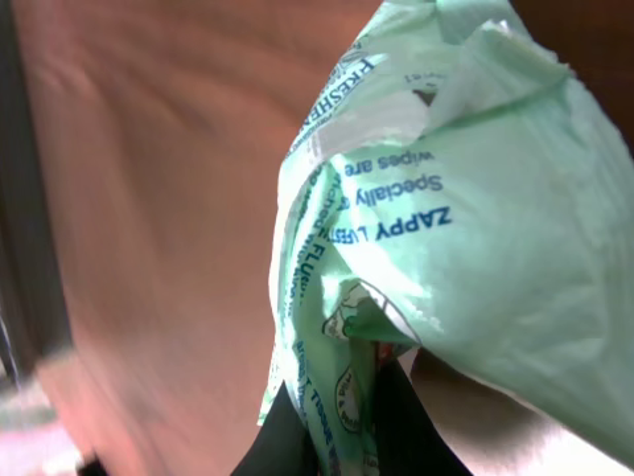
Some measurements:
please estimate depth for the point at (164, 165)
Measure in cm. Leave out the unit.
18.6
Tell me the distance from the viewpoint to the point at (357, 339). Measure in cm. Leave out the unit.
7.4
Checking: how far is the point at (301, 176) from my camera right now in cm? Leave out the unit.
6.4
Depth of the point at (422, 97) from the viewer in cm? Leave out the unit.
6.1
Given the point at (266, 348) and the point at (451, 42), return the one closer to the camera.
point at (451, 42)
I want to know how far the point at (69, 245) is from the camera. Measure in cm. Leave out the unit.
32.5
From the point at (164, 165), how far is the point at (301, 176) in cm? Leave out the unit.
13.9
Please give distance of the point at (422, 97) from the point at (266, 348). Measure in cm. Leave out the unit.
12.5
